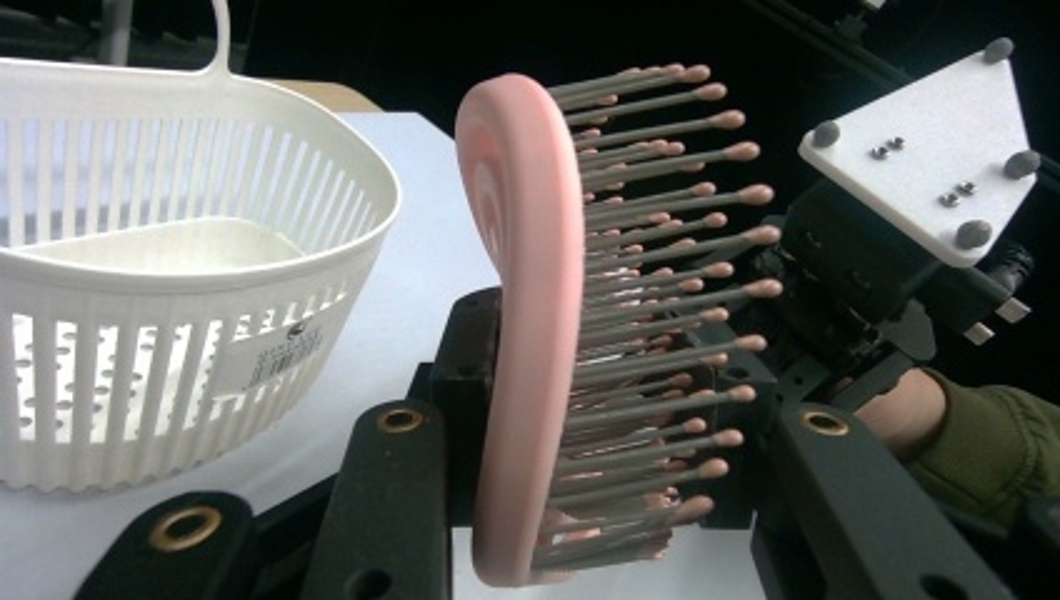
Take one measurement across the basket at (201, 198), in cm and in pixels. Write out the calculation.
Physical span ≈ 15.3 cm
Edges: (200, 71), (200, 461)
Span in the image = 461 − 71 = 390 px
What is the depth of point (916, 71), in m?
1.047
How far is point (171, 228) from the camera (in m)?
0.246
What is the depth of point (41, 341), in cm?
13.0
